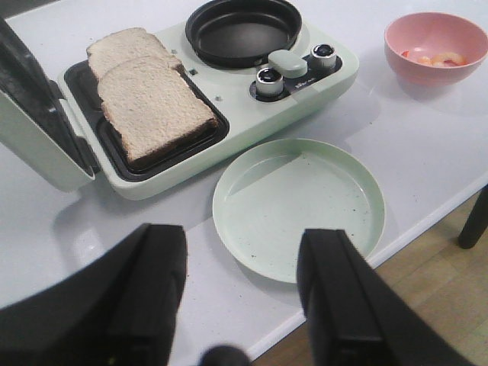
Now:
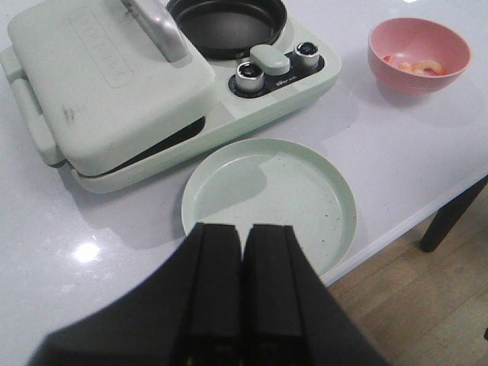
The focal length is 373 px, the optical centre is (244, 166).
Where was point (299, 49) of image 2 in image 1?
[316, 51]
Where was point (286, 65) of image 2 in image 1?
[304, 68]
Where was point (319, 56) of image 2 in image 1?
[336, 57]
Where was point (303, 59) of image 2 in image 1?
[320, 61]
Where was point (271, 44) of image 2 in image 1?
[289, 49]
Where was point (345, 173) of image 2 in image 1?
[371, 168]
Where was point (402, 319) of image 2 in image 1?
[444, 319]
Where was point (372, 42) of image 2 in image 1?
[389, 39]
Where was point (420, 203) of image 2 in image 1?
[449, 192]
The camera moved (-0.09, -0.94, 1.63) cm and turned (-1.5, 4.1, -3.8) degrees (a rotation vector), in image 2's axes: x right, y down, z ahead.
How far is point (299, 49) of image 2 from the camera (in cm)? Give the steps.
Match in image 1: (316, 51)
Lens distortion: small
With the camera's turn undone = (316, 51) rotated by (1.5, -4.1, 3.8) degrees = (297, 46)
Parallax in y = 46 - 49 = -3 px, too small to triangulate
Depth by eye ≈ 46.8 cm
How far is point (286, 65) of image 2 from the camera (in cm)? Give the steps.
Match in image 1: (304, 68)
Lens distortion: small
With the camera's turn undone = (304, 68) rotated by (1.5, -4.1, 3.8) degrees = (284, 62)
Parallax in y = 62 - 65 = -3 px, too small to triangulate
Depth by eye ≈ 40.7 cm
